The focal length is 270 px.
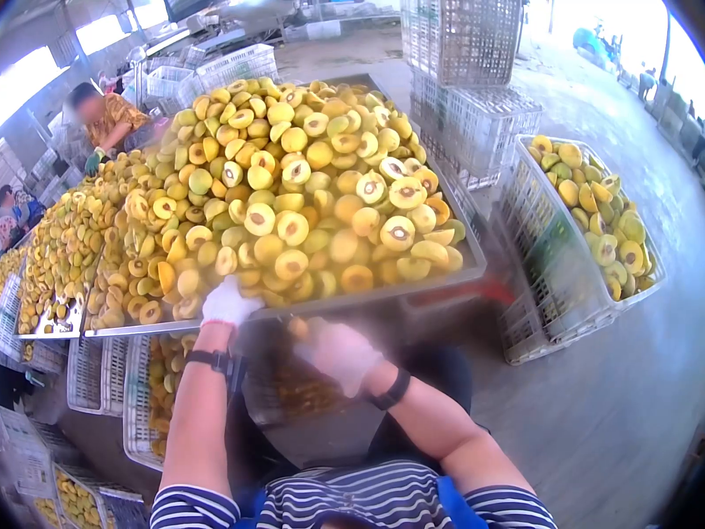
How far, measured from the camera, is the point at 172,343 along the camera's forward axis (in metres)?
0.745

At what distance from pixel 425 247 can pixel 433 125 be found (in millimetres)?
821

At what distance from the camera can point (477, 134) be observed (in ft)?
2.571

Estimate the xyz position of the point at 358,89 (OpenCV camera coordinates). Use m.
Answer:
(0.032, -0.697, 0.914)

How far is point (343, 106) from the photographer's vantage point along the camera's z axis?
2.093ft

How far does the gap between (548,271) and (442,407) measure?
0.502m

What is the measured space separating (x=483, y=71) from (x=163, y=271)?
1.163 m

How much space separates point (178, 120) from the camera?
0.600 m

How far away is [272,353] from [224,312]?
440 millimetres

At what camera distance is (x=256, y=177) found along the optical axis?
609 millimetres

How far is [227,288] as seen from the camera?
1.588 feet

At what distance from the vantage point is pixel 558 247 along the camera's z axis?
1.719 feet

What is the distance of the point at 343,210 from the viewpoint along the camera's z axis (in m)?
0.585

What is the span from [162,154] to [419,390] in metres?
0.883

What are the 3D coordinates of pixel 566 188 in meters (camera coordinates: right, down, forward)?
(0.523, -0.179, 0.483)

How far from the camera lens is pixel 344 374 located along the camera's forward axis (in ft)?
1.177

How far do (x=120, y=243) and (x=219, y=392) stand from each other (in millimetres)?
754

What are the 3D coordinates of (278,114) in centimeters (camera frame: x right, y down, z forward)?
(-19.3, -40.4, 62.8)
